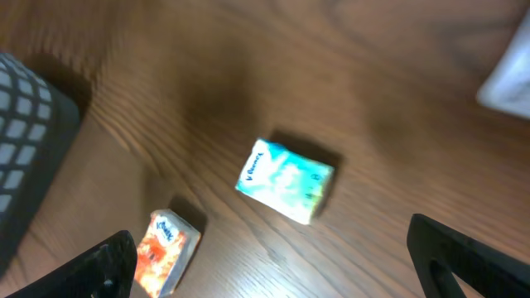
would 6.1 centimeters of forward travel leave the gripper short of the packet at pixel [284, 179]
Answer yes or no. yes
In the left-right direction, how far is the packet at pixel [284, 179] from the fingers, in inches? right by 0.7 inches
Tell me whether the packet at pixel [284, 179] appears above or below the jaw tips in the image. above
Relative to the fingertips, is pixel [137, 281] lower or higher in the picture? lower
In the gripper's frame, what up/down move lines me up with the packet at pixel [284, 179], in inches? down by 1.8 inches
